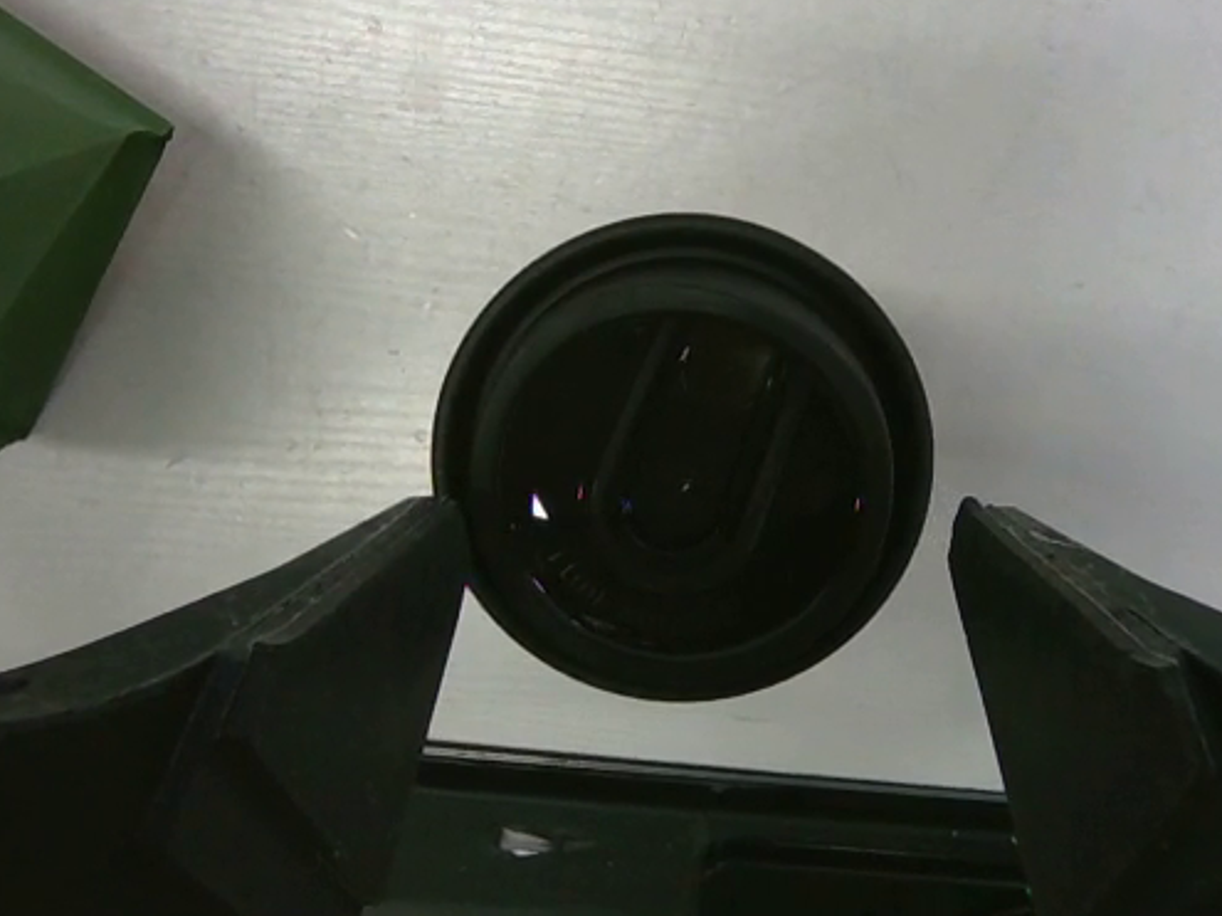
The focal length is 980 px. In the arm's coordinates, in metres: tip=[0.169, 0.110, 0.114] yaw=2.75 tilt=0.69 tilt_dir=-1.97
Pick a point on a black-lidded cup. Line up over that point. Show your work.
Black-lidded cup: pixel (680, 453)
Going straight down, the gripper lands at: (691, 457)
Offset right in the image ≈ -0.001 m
Offset up in the image ≈ 0.001 m
Image right, in the arm's axes = (cos(yaw), sin(yaw)) = (cos(2.75), sin(2.75)) = (-0.924, 0.382)
Image up, in the arm's axes = (-sin(yaw), cos(yaw)) = (-0.382, -0.924)
Move = offset right × image right + offset up × image up = -0.001 × (-0.924, 0.382) + 0.001 × (-0.382, -0.924) = (0.001, -0.001) m
Goal = tip + move = (0.169, 0.110) + (0.001, -0.001) = (0.170, 0.109) m
Distance to move = √(0.001² + (-0.001)²) = 0.001 m
Lined up before moving (within 0.02 m)? 0.001 < 0.02, so yes
